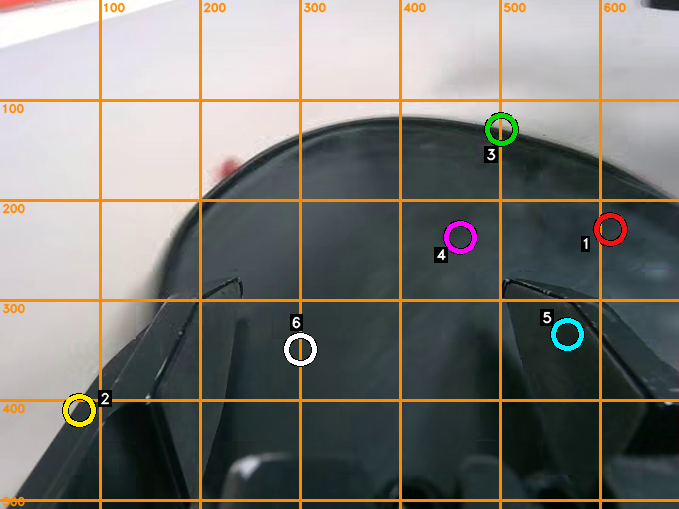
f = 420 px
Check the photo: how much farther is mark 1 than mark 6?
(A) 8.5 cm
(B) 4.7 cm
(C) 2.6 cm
B
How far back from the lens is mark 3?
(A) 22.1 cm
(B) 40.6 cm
A
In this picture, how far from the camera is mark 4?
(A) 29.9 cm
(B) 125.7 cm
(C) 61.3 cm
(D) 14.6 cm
D
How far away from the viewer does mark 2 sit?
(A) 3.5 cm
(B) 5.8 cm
B
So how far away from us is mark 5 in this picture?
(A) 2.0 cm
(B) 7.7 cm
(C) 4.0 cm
B
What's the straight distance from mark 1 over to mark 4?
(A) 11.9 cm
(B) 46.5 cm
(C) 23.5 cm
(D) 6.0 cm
D
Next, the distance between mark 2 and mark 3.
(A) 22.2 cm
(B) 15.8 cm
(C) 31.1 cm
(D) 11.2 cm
A
